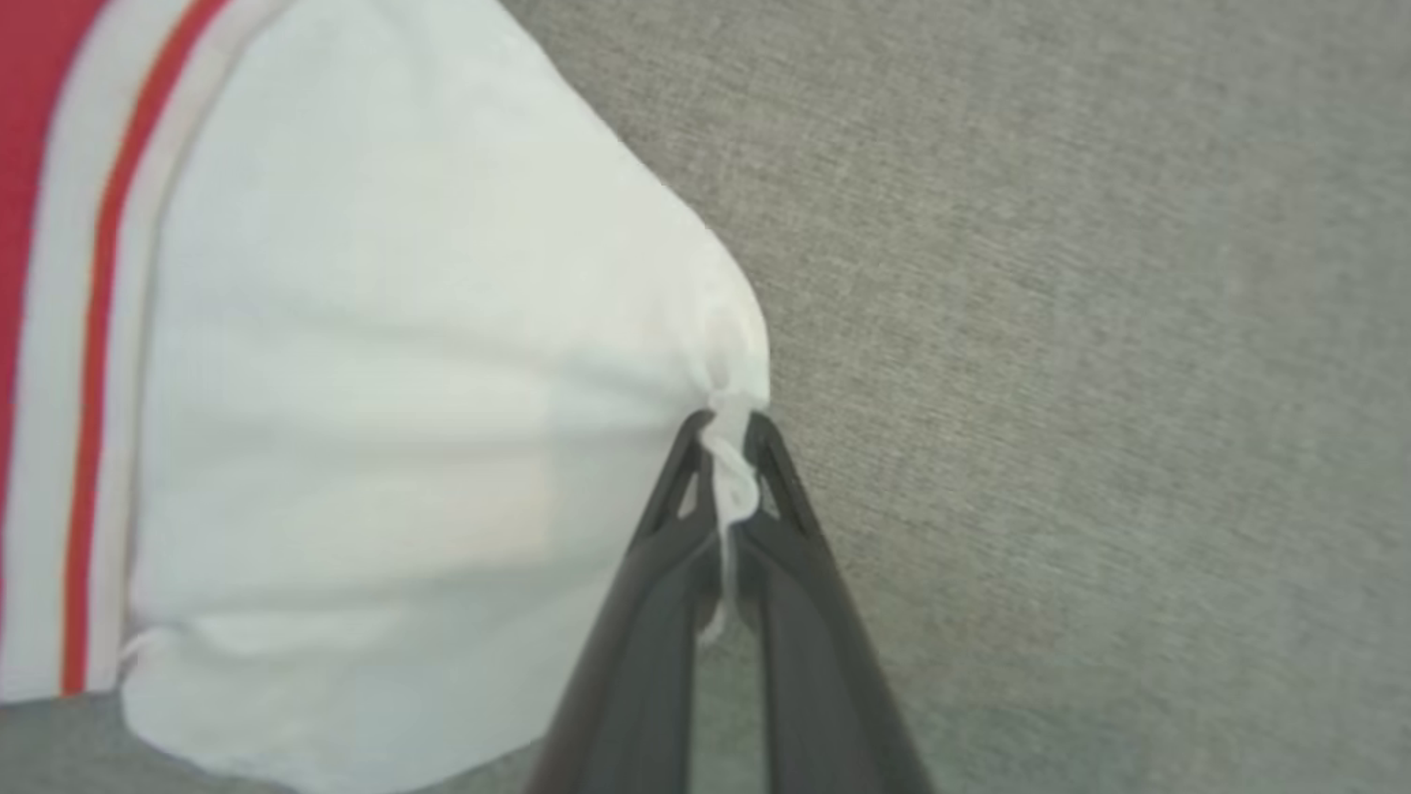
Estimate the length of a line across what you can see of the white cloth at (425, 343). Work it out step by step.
True size ≈ 14.4 cm
Edge pixels: (152, 743), (587, 108)
Apparent size = √((587 - 152)² + (743 - 108)²) = 770 px
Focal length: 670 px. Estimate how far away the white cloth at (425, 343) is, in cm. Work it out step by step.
Depth = focal length × true size / apparent size = 670 × 14.4 / 770 = 12.5 cm
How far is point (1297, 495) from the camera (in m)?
0.127
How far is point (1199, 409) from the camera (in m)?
0.128
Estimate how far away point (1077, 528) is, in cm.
12.5
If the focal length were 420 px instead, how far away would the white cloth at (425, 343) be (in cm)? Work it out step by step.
Depth = focal length × true size / apparent size = 420 × 14.4 / 770 = 7.9 cm
